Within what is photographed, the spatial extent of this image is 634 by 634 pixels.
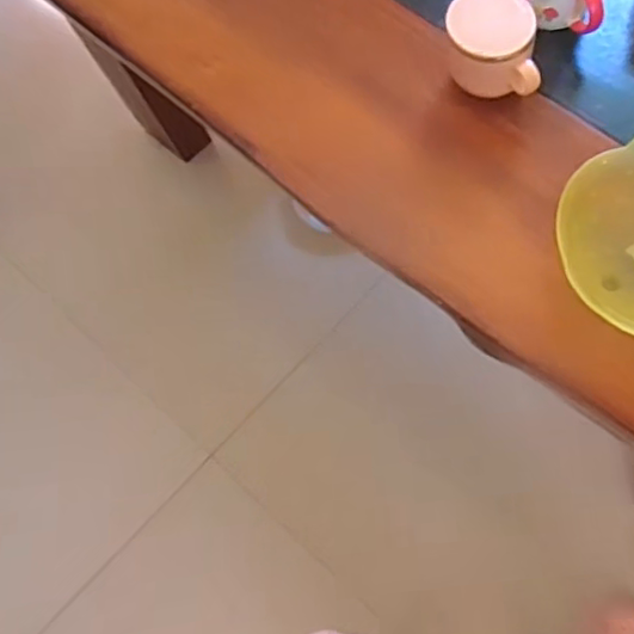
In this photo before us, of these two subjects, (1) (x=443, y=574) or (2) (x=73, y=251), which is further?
(2) (x=73, y=251)

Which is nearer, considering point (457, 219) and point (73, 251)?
point (457, 219)

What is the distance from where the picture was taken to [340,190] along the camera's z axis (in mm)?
699

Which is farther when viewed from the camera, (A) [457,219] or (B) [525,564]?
(B) [525,564]

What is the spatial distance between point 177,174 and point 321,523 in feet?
2.92

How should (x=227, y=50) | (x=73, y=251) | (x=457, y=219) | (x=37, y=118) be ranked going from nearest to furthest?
(x=457, y=219), (x=227, y=50), (x=73, y=251), (x=37, y=118)

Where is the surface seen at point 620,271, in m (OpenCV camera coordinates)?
(0.265, -0.039, 0.601)

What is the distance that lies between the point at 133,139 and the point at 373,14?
109.1 centimetres

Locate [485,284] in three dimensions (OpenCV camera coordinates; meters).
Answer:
(0.152, -0.029, 0.641)

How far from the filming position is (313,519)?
1243 mm

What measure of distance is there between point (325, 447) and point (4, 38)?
1.50 metres

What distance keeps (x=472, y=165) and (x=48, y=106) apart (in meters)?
1.83

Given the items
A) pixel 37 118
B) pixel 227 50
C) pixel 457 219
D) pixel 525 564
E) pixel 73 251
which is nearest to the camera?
pixel 457 219

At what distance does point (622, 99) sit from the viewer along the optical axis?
27.26 inches

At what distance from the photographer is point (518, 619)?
1180mm

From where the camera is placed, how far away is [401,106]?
2.354 ft

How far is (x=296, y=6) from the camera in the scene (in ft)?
2.57

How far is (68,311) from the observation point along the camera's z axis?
1680 mm

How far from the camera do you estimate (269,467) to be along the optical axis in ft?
4.38

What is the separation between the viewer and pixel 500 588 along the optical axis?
1194mm

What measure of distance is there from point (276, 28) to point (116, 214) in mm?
1041

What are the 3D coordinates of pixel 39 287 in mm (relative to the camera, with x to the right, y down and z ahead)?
(-556, -69, 1679)

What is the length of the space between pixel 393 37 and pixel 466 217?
221 mm
